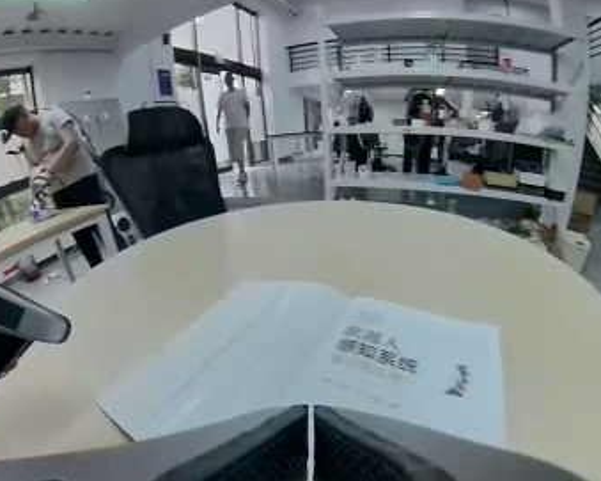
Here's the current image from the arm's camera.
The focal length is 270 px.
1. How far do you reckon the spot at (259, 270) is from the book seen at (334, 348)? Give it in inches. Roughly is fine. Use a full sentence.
The distance of the spot at (259, 270) from the book seen at (334, 348) is about 9 inches.
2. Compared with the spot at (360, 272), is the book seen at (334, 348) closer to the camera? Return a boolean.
true
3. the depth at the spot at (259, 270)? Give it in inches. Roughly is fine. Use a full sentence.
The depth of the spot at (259, 270) is 18 inches.
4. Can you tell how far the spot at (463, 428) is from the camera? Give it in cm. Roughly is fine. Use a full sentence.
Along the camera's viewing axis, the spot at (463, 428) is 15 centimeters out.
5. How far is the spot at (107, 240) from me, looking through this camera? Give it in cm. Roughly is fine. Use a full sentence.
The spot at (107, 240) sits 139 centimeters from the camera.
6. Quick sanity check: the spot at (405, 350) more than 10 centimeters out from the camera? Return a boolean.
true
